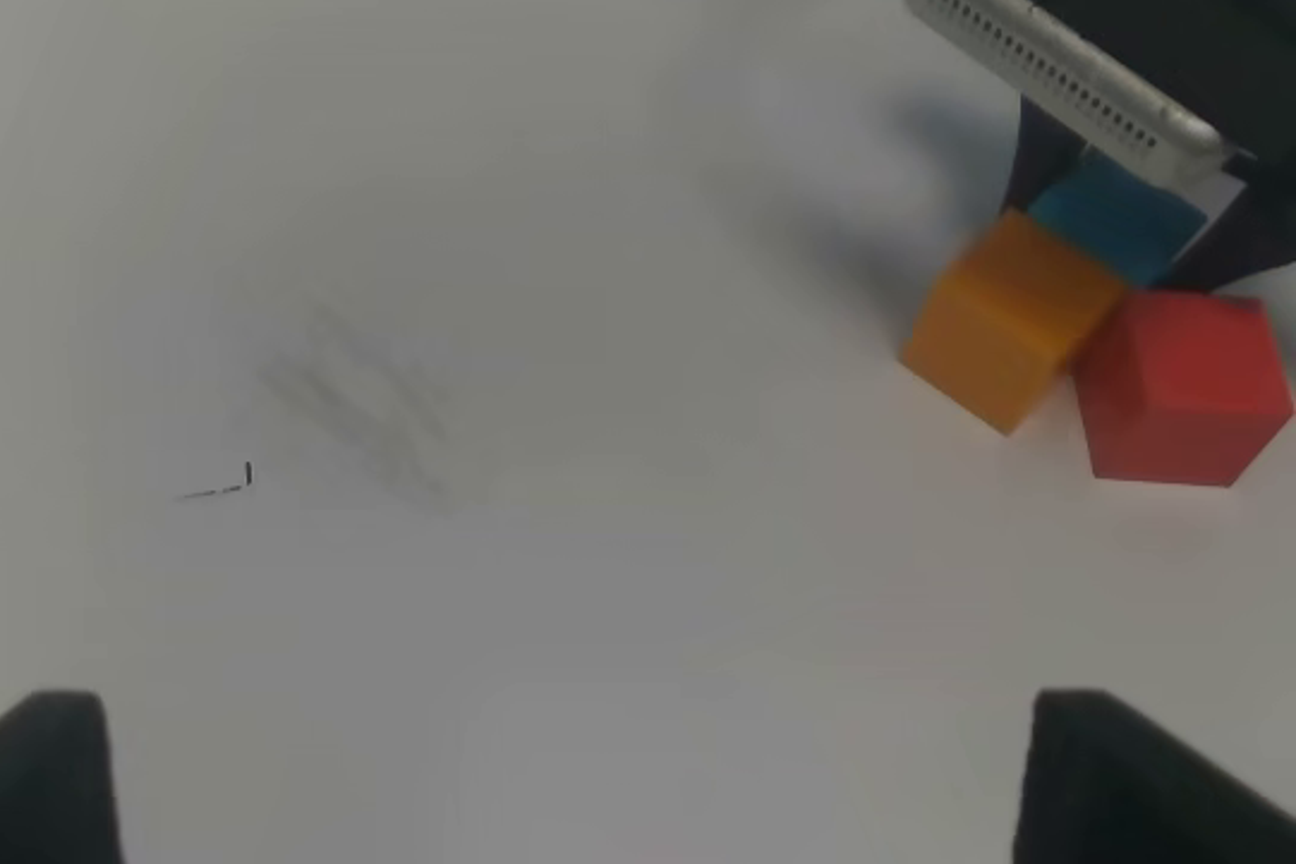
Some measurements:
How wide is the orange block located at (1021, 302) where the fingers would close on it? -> 5.2 centimeters
